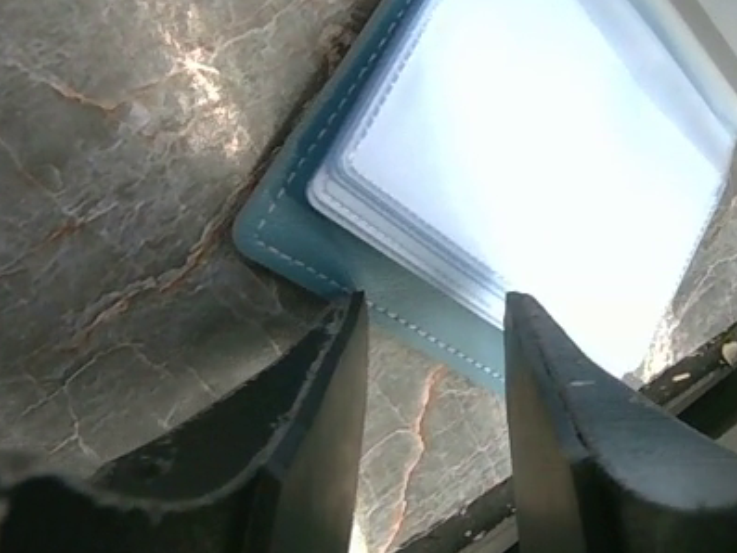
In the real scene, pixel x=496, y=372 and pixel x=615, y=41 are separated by 0.07 m, point to point.
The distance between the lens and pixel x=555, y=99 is 0.15 m.
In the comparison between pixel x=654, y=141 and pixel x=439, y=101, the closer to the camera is pixel x=439, y=101.
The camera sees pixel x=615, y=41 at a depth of 0.15 m.
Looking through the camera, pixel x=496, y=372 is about 0.18 m away.
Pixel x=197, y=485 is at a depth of 0.07 m.
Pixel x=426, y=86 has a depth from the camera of 0.13 m.
